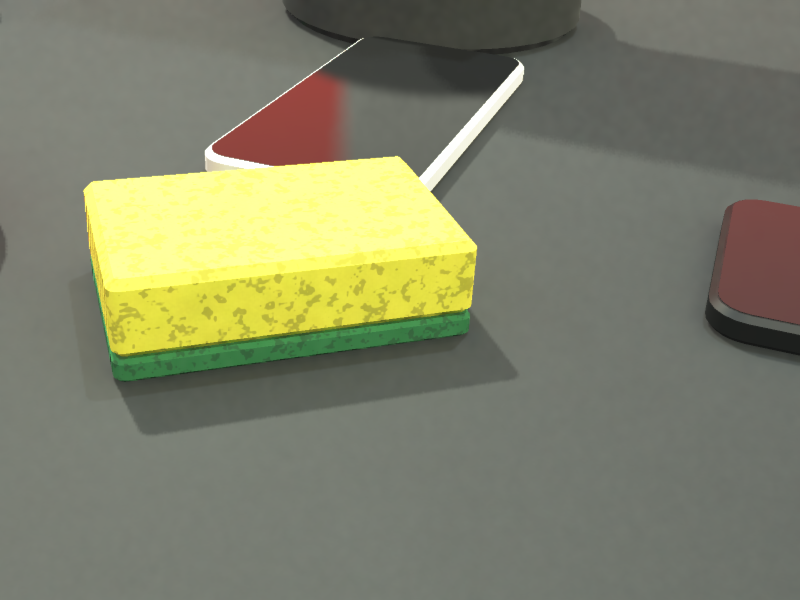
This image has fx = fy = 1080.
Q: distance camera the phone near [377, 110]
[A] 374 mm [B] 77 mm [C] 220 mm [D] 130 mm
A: A
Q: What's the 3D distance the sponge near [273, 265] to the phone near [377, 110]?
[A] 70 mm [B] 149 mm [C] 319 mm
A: B
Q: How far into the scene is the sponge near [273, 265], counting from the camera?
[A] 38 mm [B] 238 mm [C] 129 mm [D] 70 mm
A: B
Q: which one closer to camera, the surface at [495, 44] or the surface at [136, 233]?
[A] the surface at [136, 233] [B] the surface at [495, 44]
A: A
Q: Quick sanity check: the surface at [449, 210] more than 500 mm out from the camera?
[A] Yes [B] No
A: B
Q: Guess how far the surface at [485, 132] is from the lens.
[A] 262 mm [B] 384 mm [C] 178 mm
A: B
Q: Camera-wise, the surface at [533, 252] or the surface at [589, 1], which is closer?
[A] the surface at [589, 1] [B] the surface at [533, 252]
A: B
